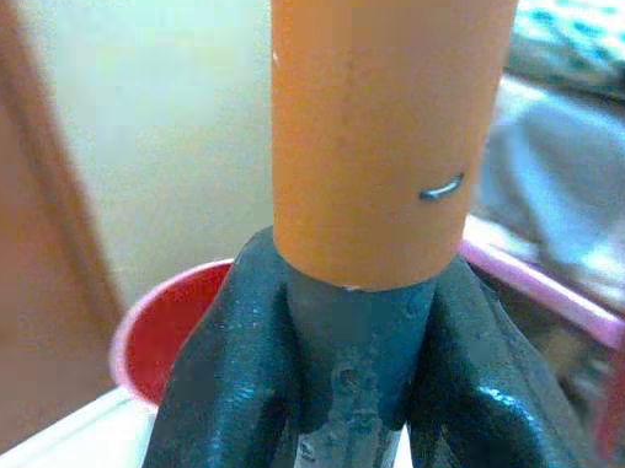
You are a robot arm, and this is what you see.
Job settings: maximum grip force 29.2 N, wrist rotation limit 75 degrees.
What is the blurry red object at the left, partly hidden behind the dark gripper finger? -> A round red container with a pale rim
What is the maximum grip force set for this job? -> 29.2 N
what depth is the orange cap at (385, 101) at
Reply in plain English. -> Roughly 5.2 cm from the viewpoint.
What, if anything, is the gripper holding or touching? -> It is holding an orange cylindrical object between its dark fingers.
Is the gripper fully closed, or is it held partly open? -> Partly open, around an object
